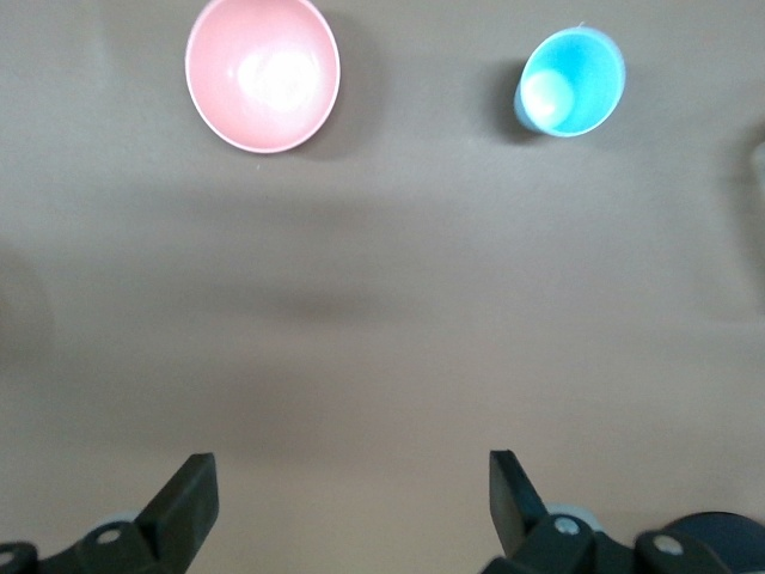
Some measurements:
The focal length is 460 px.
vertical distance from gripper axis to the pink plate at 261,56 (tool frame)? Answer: Up by 9.6 in.
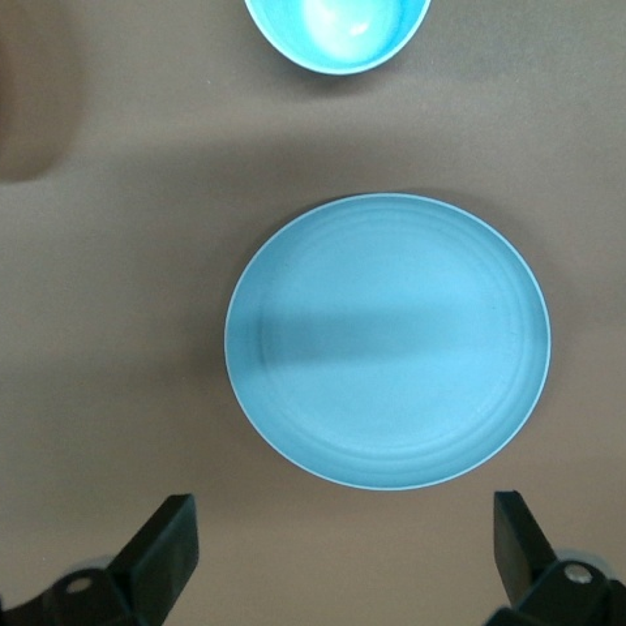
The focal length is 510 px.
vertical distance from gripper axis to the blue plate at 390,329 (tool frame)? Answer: Up by 1.2 in.
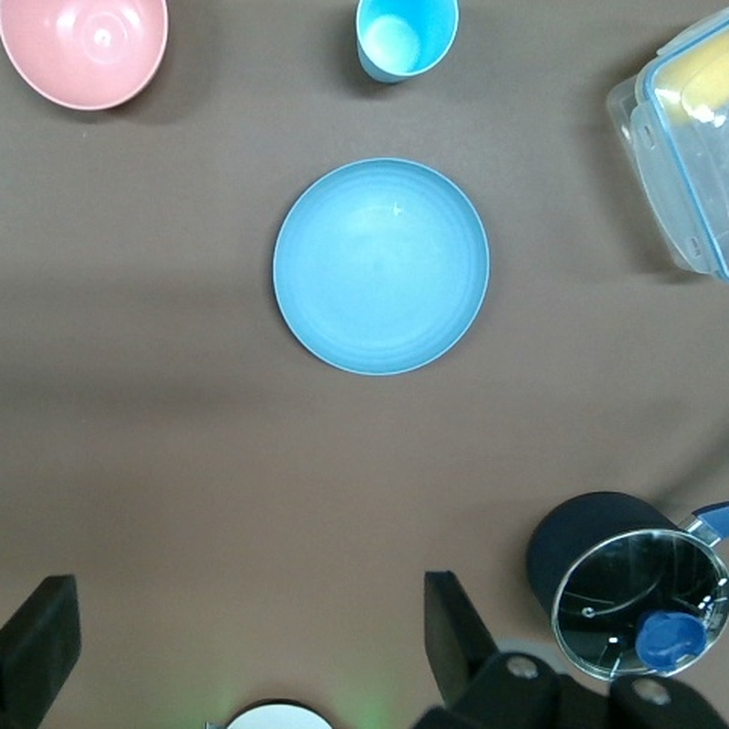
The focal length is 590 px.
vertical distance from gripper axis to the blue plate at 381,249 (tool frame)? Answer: Up by 4.9 in.
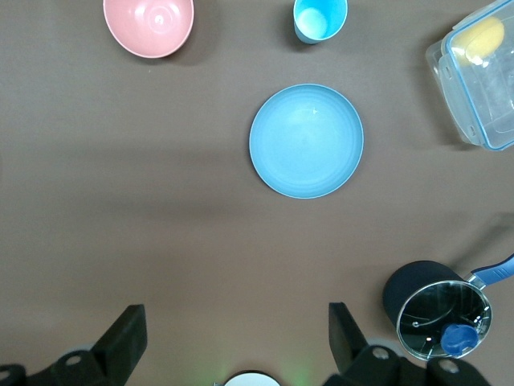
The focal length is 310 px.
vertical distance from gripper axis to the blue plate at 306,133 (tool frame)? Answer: Up by 4.8 in.
